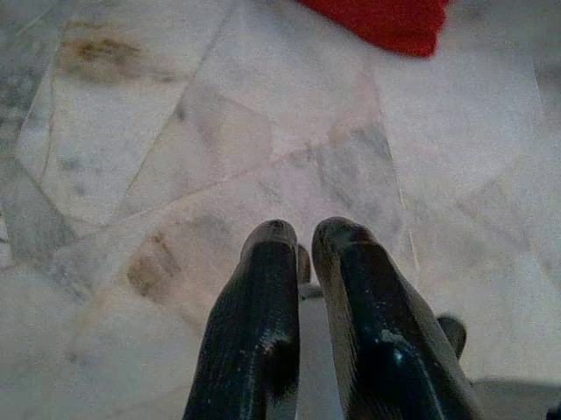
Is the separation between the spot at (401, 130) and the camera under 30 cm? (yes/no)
No.
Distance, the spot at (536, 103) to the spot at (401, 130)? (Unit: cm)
About 25.9 cm apart.
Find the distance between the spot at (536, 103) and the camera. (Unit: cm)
The camera is 64.6 cm from the spot at (536, 103).
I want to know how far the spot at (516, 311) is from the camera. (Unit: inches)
Maybe 23.9 in.
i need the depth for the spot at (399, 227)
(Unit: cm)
Estimated at 62.2 cm.
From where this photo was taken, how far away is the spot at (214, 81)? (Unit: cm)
Around 64.9 cm.
